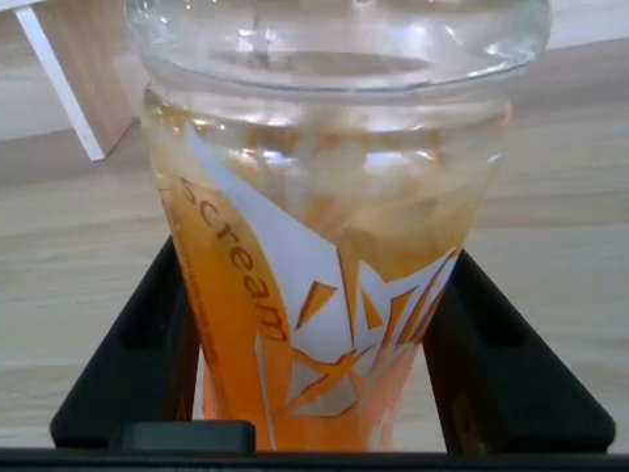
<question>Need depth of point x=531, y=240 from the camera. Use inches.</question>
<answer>around 10.9 inches</answer>
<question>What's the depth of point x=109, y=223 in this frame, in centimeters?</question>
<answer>around 36.1 centimeters</answer>
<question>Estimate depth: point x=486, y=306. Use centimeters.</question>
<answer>around 9.5 centimeters</answer>
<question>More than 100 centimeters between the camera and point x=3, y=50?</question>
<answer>no</answer>
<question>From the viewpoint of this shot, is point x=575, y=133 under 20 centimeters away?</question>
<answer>no</answer>
